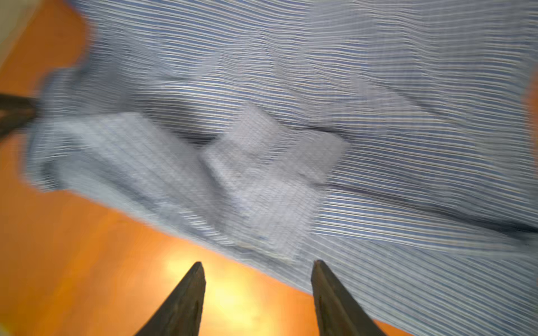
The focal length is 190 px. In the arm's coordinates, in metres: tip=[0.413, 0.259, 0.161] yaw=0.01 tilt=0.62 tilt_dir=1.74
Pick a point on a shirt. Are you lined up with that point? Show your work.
Shirt: pixel (378, 116)
Where the gripper would land if lowered vertically: (272, 225)
Offset right in the picture ~ 0.136 m
Offset up in the picture ~ 0.127 m
Picture right, in the arm's axes = (cos(yaw), sin(yaw)) = (cos(0.01), sin(0.01)) = (1.000, 0.010)
Picture up, in the arm's axes = (-sin(yaw), cos(yaw)) = (-0.010, 1.000)
Move = offset right * picture right + offset up * picture up = 0.136 * (1.000, 0.010) + 0.127 * (-0.010, 1.000) = (0.135, 0.128) m
New position = tip + move = (0.413, 0.259) + (0.135, 0.128) = (0.548, 0.387) m
Length of the move = sqrt(0.135**2 + 0.128**2) = 0.186 m
Lined up (within 0.02 m)? 0.186 >= 0.02, so no
